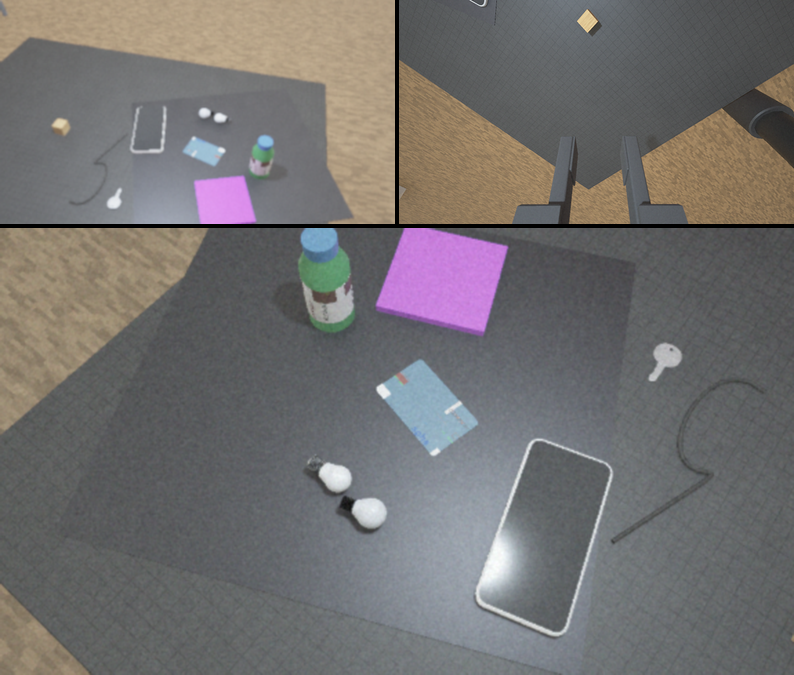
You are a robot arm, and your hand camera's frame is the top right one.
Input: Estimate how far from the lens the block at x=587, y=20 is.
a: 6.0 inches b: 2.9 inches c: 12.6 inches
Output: c
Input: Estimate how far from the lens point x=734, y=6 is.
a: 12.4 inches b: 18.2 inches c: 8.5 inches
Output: a
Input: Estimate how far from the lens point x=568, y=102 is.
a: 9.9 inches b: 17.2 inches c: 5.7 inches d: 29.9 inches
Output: b
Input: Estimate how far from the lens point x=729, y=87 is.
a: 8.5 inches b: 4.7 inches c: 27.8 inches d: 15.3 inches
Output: d
